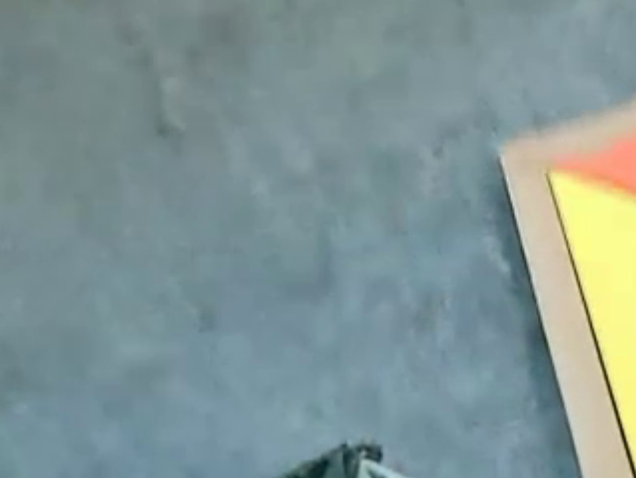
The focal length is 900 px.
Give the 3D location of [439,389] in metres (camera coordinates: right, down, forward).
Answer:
(0.030, 0.037, 0.216)

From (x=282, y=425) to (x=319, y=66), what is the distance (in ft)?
0.38

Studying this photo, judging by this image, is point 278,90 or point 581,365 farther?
point 278,90

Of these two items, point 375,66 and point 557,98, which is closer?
point 557,98

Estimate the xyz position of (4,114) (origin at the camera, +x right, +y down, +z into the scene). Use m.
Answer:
(-0.112, -0.044, 0.340)

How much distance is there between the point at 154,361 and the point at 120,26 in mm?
137

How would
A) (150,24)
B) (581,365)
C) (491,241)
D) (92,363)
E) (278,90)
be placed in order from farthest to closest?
(150,24)
(278,90)
(92,363)
(491,241)
(581,365)

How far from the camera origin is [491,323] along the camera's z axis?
8.63 inches

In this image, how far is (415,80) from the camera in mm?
266

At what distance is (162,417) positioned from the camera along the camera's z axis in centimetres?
24.6

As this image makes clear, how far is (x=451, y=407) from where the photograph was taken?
0.21 m

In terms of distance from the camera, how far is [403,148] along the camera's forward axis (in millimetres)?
257

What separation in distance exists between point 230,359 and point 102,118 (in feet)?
0.37

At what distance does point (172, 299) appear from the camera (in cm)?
26.7

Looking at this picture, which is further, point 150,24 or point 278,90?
point 150,24

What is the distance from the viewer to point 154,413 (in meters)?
0.25

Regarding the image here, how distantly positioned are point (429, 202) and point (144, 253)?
9.2cm

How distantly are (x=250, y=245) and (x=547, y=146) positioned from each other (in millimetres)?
90

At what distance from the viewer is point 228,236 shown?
0.886 ft

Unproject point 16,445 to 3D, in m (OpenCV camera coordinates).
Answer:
(-0.087, 0.060, 0.263)

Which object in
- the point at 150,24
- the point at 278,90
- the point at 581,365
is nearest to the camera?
the point at 581,365

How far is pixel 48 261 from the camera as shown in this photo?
29.6 cm

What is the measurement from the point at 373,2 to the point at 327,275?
3.70 inches
